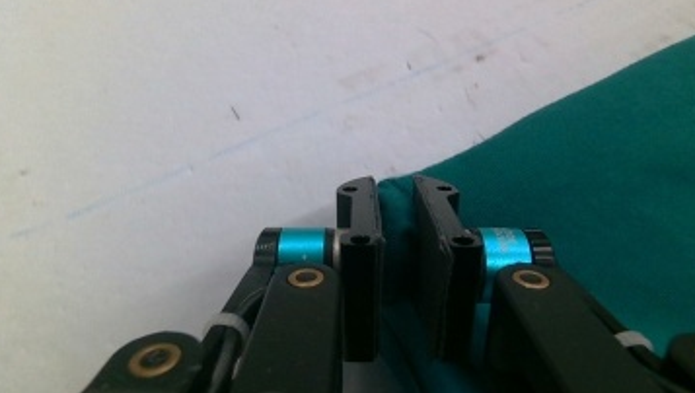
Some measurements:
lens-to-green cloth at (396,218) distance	0.100 metres.
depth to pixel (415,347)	0.089 metres.
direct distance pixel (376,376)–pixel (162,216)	0.070 metres.
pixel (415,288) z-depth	0.094 metres.
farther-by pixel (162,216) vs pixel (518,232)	0.028 metres.
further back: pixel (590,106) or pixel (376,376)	Pixel (590,106).
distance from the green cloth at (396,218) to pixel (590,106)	0.099 metres.
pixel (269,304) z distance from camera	0.065 metres.
